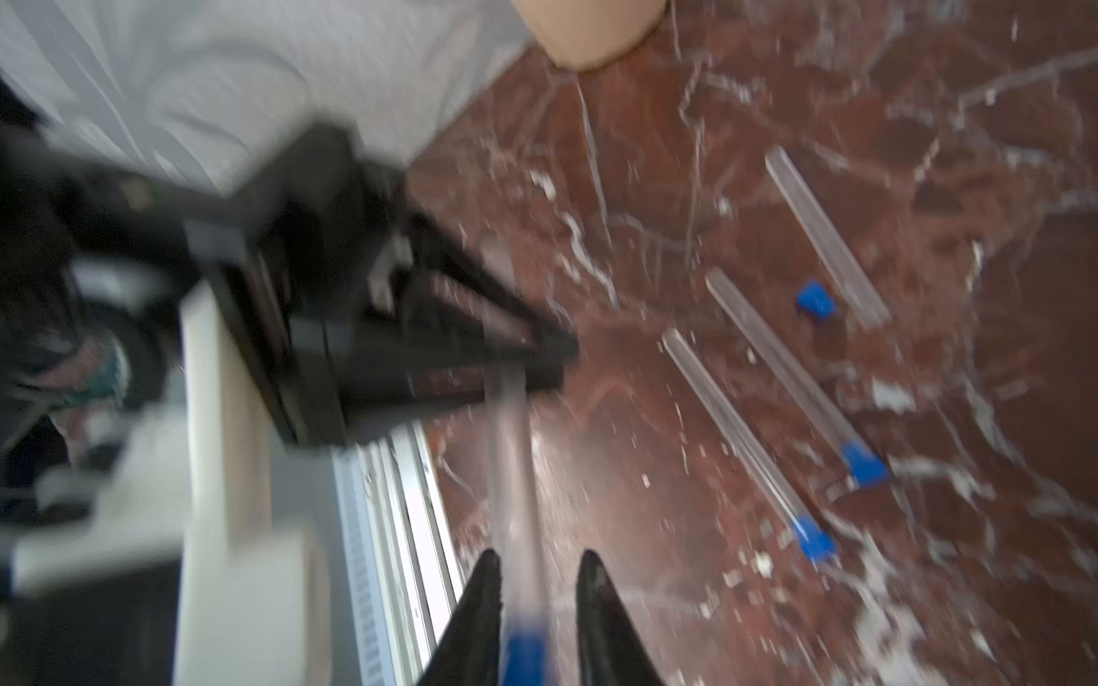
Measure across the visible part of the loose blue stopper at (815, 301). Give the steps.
Actual size ≈ 2.6 cm
Endpoints: (802, 288), (831, 317)
Apparent size = √((831 - 802)² + (317 - 288)²) = 41 px
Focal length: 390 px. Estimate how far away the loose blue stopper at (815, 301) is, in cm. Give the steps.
Depth = focal length · actual size / apparent size = 390 · 2.6 / 41 = 24.7 cm
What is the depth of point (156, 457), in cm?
9.6
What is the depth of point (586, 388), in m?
0.332
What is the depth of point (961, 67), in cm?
27.2
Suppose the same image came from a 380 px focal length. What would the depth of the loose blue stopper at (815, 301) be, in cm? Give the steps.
Depth = focal length · actual size / apparent size = 380 · 2.6 / 41 = 24.1 cm
